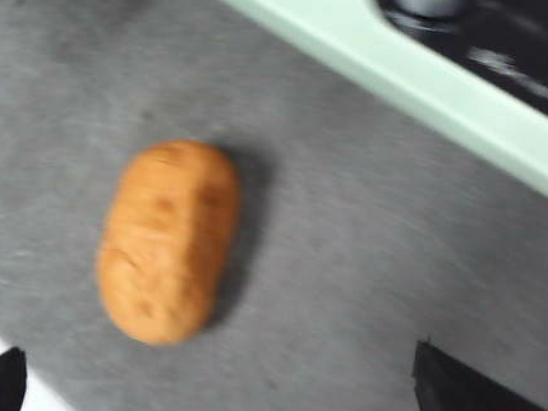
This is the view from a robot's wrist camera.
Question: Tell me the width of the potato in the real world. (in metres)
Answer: Looks like 0.055 m.

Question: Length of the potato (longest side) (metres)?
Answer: It comes to about 0.089 m.

